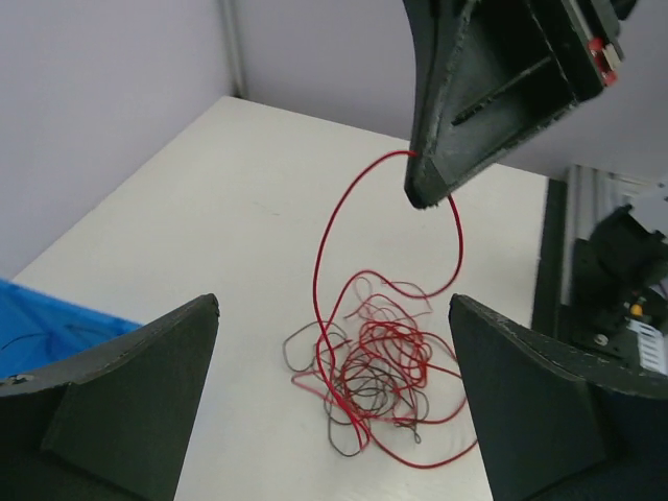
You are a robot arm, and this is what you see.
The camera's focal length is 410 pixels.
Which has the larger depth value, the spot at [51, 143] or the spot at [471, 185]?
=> The spot at [471, 185]
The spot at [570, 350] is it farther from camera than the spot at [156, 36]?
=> No
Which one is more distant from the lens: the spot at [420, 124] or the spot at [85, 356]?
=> The spot at [420, 124]
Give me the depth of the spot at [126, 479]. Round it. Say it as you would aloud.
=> Nine centimetres
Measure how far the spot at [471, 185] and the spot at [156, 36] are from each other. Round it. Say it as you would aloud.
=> Sixty centimetres
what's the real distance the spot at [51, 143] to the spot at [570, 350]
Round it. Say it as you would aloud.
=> Sixty-nine centimetres
